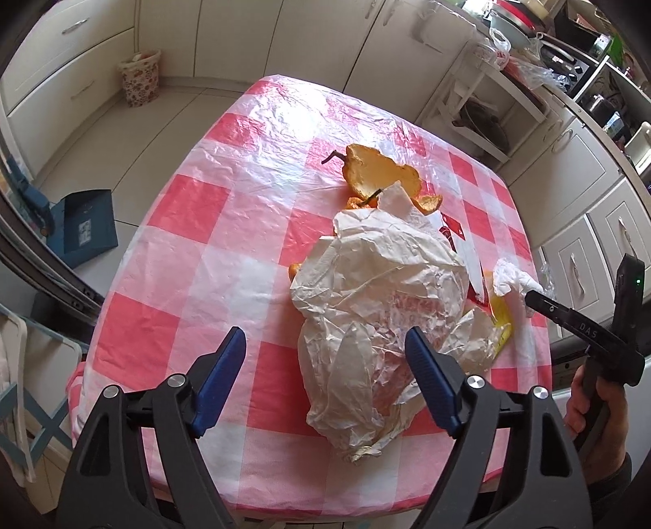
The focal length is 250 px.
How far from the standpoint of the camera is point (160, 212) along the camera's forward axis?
0.538ft

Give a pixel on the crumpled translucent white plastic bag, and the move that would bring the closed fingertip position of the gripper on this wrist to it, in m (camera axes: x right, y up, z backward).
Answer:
(379, 293), offset (0.028, 0.020, 0.008)

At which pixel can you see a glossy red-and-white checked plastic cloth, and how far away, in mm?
(195, 228), 169 mm

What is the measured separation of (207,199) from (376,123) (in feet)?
0.877

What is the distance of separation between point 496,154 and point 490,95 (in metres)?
0.295

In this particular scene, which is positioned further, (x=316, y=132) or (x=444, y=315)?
(x=316, y=132)

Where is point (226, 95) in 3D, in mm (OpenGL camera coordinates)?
(-466, 810, -930)

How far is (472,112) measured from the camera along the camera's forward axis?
0.761m

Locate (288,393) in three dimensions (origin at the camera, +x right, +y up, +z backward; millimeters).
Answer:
(-22, -80, -140)

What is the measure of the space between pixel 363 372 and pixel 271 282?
0.094 metres

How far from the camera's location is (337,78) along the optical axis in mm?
865

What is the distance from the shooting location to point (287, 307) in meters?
0.166

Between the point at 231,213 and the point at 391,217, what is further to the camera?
the point at 231,213

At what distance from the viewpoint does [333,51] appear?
2.460 ft

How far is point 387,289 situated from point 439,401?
6.4 cm

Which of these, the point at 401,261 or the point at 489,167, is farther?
the point at 489,167

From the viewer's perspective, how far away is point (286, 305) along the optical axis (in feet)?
0.546

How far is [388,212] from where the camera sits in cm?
18.1

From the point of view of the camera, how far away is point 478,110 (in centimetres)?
76.3
